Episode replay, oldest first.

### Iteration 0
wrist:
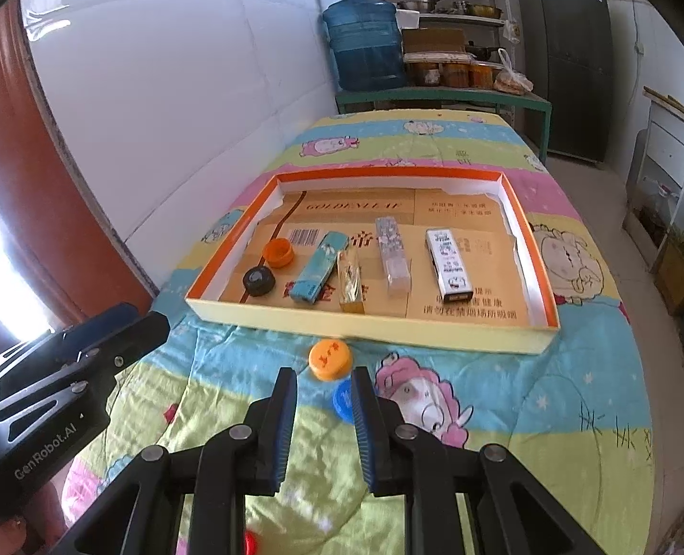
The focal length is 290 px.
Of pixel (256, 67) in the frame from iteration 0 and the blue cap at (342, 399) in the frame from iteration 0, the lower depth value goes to the blue cap at (342, 399) in the frame from iteration 0.

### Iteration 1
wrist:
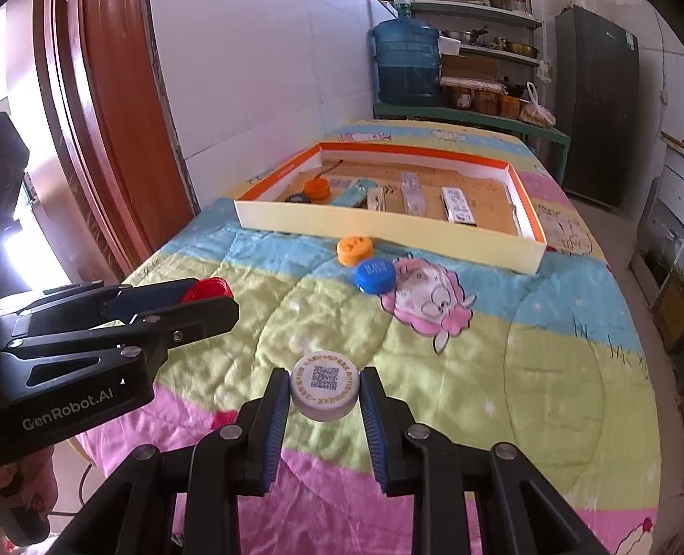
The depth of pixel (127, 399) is 66 mm.
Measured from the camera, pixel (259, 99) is 418 mm away.
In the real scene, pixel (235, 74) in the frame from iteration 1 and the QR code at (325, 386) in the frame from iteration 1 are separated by 456 mm, point to point.
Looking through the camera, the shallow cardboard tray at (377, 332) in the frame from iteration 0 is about 201 mm away.
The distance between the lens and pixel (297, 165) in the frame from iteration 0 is 479 mm.
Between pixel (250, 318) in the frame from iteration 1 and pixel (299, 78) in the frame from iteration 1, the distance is 554 mm.
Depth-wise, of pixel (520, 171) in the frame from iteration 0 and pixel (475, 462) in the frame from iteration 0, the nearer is pixel (475, 462) in the frame from iteration 0.
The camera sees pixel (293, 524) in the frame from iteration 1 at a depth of 97 mm.
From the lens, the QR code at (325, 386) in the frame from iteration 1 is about 113 mm away.
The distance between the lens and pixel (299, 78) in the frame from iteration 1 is 516 mm.
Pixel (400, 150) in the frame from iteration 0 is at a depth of 461 mm.
